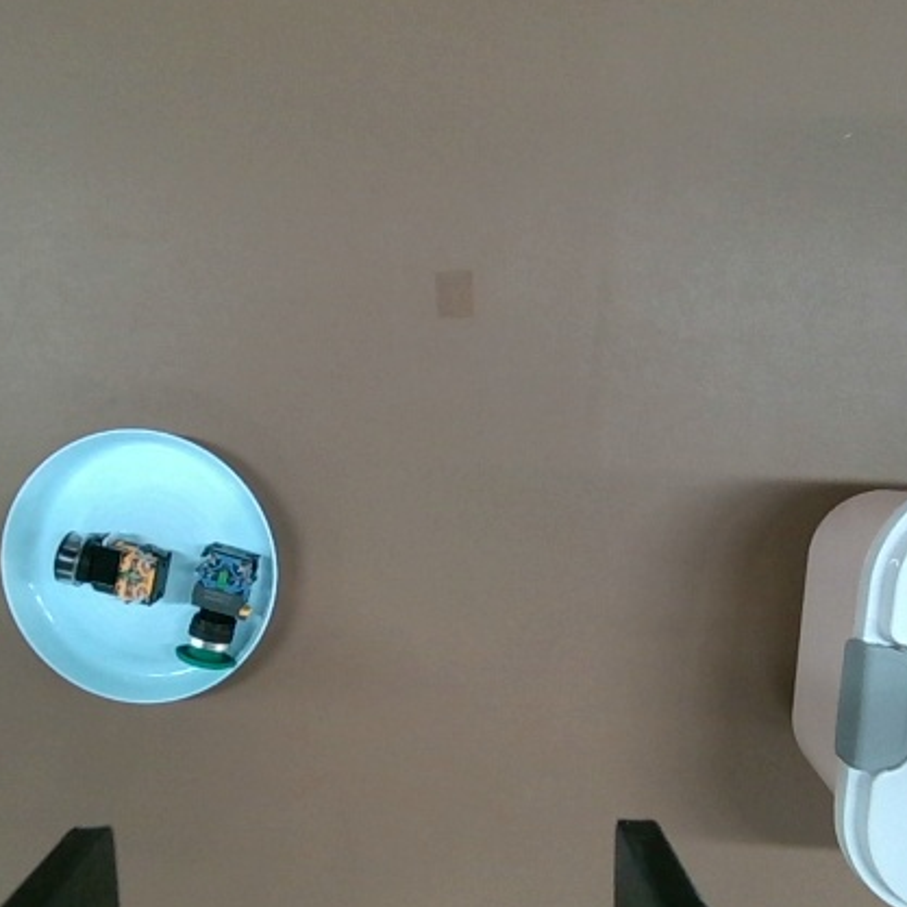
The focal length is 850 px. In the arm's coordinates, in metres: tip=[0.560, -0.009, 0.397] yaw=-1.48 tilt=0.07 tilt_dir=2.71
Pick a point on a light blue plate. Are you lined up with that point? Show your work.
Light blue plate: pixel (153, 488)
Where the gripper would land: (430, 523)
Gap right in the picture ~ -0.186 m
Gap up in the picture ~ 0.028 m
Picture right, in the arm's axes = (cos(yaw), sin(yaw)) = (cos(-1.48), sin(-1.48)) = (0.091, -0.996)
Picture up, in the arm's axes = (-sin(yaw), cos(yaw)) = (0.996, 0.091)
Move = gap right * picture right + gap up * picture up = -0.186 * (0.091, -0.996) + 0.028 * (0.996, 0.091) = (0.011, 0.188) m
Goal = tip + move = (0.560, -0.009) + (0.011, 0.188) = (0.571, 0.179) m
Length of the move = sqrt(0.011**2 + 0.188**2) = 0.188 m
Lined up (within 0.02 m)? 0.188 >= 0.02, so no
